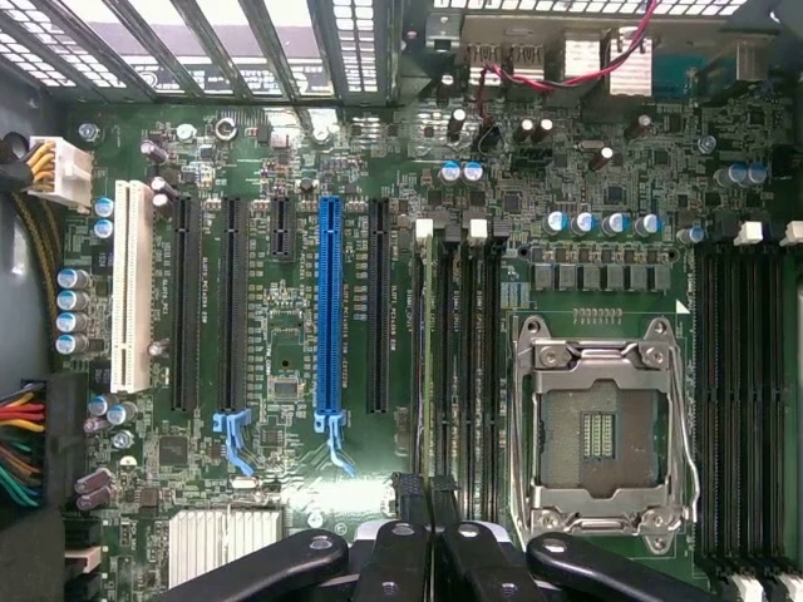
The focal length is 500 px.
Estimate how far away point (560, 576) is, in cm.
8.6
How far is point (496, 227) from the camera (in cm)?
19.9
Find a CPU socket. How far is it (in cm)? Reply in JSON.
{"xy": [606, 467], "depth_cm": 21.3}
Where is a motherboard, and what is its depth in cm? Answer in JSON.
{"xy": [314, 345], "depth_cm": 21.4}
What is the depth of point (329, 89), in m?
0.203
